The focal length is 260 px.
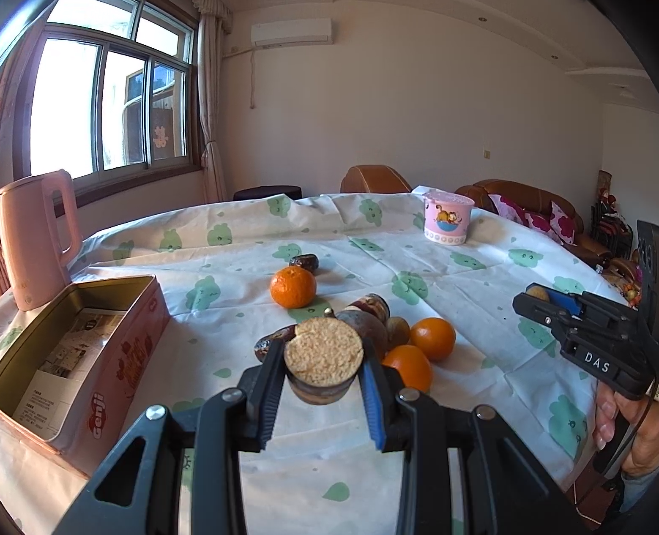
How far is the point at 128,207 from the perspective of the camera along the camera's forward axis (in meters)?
1.175

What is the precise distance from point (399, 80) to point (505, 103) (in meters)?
1.331

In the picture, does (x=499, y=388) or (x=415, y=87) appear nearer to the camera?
(x=499, y=388)

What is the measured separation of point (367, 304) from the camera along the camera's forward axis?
20.9 cm

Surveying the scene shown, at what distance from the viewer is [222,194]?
7.334ft

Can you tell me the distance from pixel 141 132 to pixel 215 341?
1.946 meters

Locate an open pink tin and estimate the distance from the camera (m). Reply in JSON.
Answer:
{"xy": [117, 281], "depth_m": 0.213}

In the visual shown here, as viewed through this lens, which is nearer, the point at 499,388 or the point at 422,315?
the point at 499,388

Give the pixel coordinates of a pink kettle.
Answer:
[36, 241]

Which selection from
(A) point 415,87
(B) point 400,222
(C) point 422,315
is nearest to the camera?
(C) point 422,315

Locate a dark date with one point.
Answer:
(305,260)

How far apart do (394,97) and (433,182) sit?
38.22 inches

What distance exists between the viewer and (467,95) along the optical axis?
2.017 meters

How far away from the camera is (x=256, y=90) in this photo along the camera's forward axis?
206.2cm

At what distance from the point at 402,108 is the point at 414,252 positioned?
241.9cm

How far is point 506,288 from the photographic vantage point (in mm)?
292

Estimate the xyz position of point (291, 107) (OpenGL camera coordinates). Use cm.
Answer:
(-35.5, 156.2, -215.8)

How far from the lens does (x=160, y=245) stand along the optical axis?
1.251 ft

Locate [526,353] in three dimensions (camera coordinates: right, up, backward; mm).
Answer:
(186, -77, -180)

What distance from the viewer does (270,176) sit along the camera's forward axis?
243.4cm
